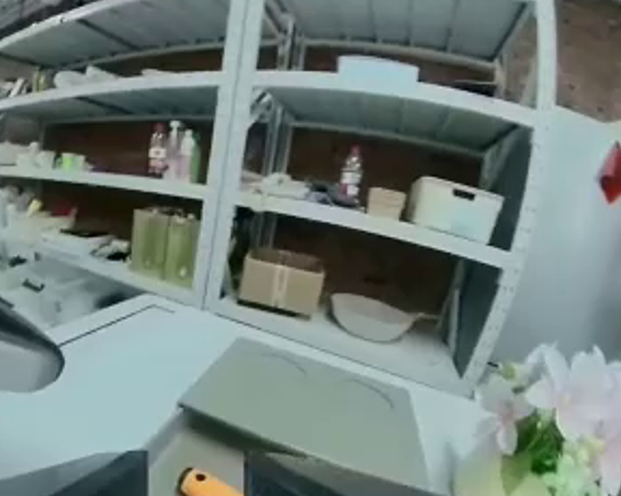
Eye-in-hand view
Where along the depth axis is point (x=63, y=393), counting from the camera? Answer: Around 10.4 inches.
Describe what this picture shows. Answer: A wide-angle view over a pale work surface with a grey-green panel and flowers on it, in front of metal shelves holding bottles, boxes and other household items.
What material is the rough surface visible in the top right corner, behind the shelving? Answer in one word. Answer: Brick
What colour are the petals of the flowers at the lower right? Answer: The petals are pale pink to white.
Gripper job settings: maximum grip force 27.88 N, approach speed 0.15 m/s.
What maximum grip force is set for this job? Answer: The maximum grip force is set to 27.88 N.
